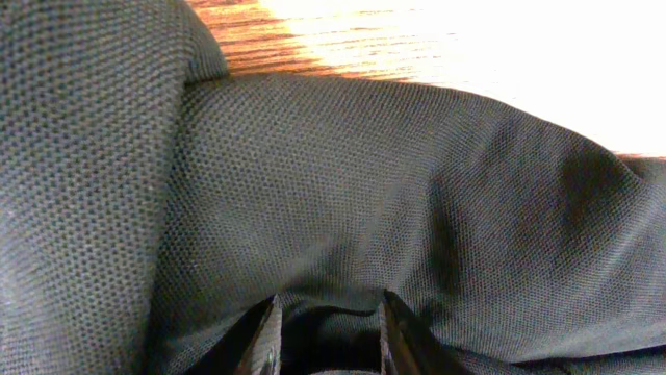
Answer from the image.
Operator: How far back from the lens is the black fabric at (417, 178) in mm? Just the number.
Robot: 93
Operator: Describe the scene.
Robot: A dark, textured cloth lies in loose folds and fills most of the view. Behind it is a wood-grain surface, washed out by bright light toward the upper right. Two dark gripper tips show at the bottom edge.
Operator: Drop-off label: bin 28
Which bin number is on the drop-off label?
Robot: The label says bin 28.
Operator: From this vantage point, how far off is pixel (606, 240) in mm? Just the number.
Robot: 97
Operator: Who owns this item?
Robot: I can't tell who owns it from the photo.
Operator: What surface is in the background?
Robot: It looks like a brown wood-grain surface.
